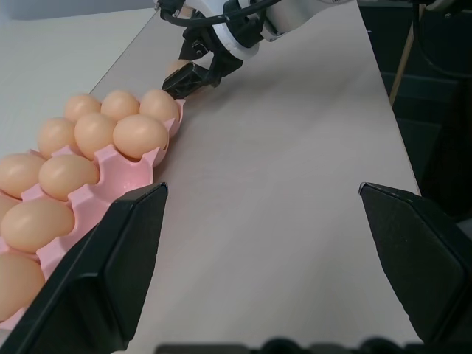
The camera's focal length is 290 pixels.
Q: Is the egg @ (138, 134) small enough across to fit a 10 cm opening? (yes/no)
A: Yes
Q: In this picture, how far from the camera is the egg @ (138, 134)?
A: Roughly 250 mm.
